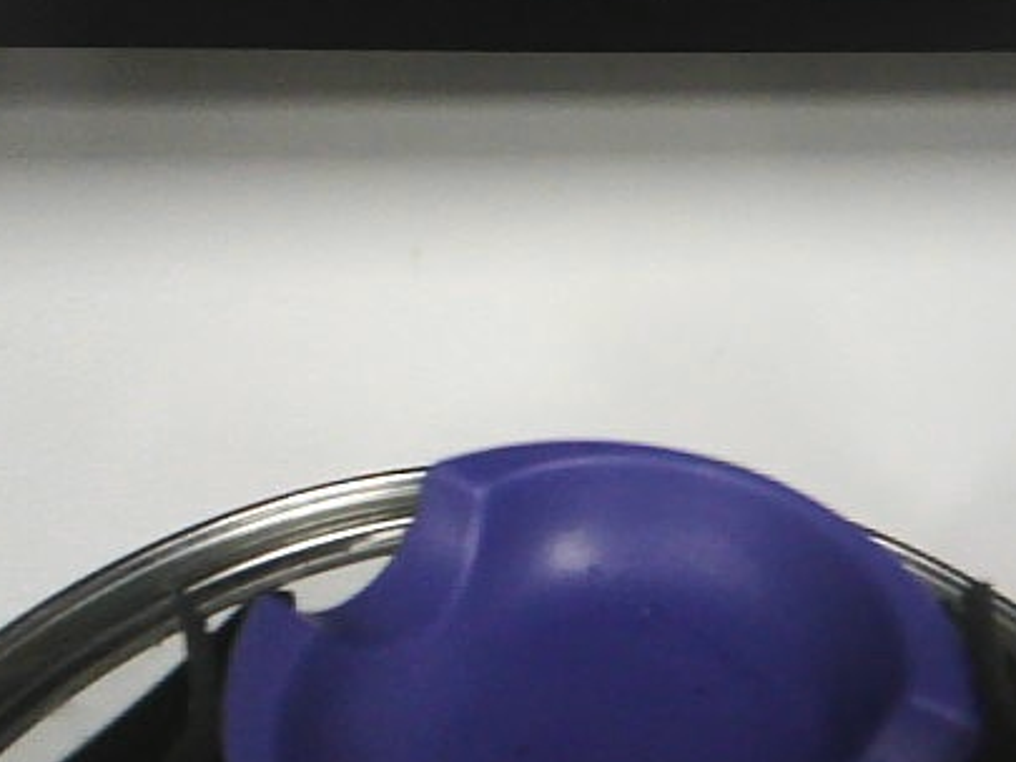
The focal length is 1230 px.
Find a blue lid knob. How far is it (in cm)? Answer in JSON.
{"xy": [640, 723], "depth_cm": 10.8}
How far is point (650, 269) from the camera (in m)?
0.406
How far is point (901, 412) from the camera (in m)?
0.443
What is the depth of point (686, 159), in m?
0.394
